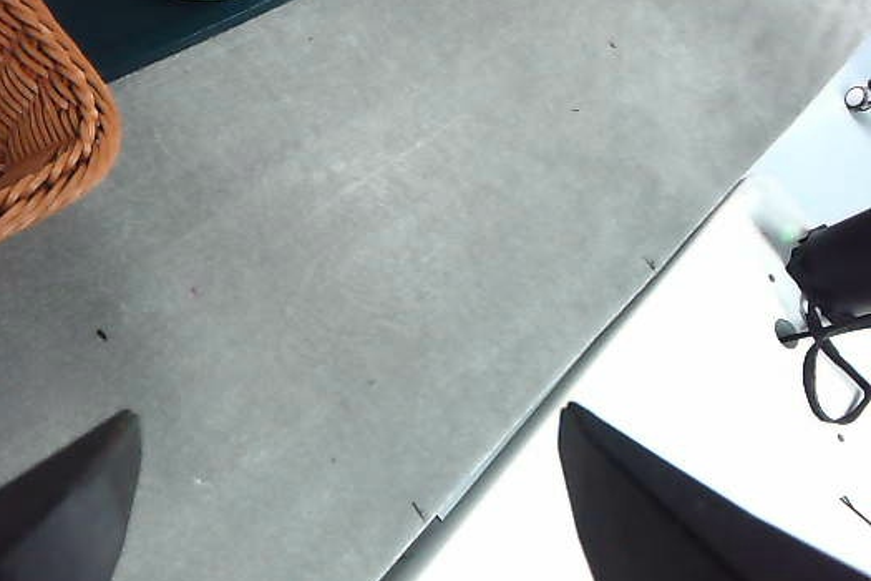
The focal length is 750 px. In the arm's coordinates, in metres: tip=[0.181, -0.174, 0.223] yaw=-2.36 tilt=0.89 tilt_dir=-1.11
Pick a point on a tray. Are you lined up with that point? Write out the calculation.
Tray: pixel (125, 22)
Spot straight below the gripper: (169, 549)
Error right in the picture: about -0.048 m
Error up in the picture: about 0.233 m
Picture right, in the arm's axes = (cos(yaw), sin(yaw)) = (cos(-2.36), sin(-2.36)) = (-0.710, -0.704)
Picture up, in the arm's axes = (-sin(yaw), cos(yaw)) = (0.704, -0.710)
Move = error right * picture right + error up * picture up = -0.048 * (-0.710, -0.704) + 0.233 * (0.704, -0.710) = (0.198, -0.132) m
Goal = tip + move = (0.181, -0.174) + (0.198, -0.132) = (0.379, -0.306) m
Length of the move = sqrt(0.198^2 + (-0.132)^2) = 0.238 m
Lined up (within 0.02 m)? 0.238 >= 0.02, so no
